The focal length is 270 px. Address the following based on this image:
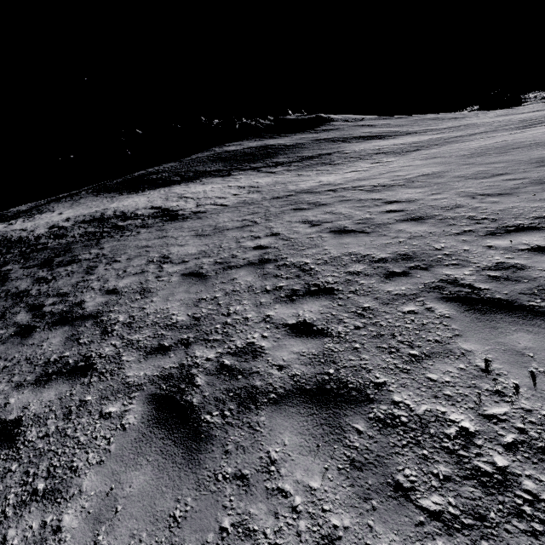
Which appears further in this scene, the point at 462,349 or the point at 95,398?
the point at 95,398

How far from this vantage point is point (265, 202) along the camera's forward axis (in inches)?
571

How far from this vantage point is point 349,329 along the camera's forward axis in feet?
12.2

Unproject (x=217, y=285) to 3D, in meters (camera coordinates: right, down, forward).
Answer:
(-1.21, 0.29, 5.98)

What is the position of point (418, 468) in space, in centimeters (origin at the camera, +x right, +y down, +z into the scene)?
(112, 151, 209)

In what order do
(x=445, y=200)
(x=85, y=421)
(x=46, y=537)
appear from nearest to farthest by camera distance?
(x=46, y=537)
(x=85, y=421)
(x=445, y=200)

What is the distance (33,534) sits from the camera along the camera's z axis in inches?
91.8

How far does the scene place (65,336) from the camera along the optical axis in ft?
18.4

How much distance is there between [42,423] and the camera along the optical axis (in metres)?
3.51

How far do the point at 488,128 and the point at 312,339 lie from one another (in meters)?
38.3

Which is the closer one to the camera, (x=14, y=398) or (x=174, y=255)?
(x=14, y=398)

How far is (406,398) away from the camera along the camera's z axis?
2627 millimetres

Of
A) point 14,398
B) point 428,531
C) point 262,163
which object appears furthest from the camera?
point 262,163

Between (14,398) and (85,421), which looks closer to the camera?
(85,421)

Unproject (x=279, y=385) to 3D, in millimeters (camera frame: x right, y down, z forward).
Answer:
(83, 1295, 3127)

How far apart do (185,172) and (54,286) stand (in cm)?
3275

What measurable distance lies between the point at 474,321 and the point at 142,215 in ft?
66.6

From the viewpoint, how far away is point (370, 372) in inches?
118

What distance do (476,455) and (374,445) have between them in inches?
29.0

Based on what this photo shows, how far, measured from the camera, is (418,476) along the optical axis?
205cm

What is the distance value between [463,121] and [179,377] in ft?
206

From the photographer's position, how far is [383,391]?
2.75 m

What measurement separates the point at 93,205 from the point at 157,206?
12.6 meters
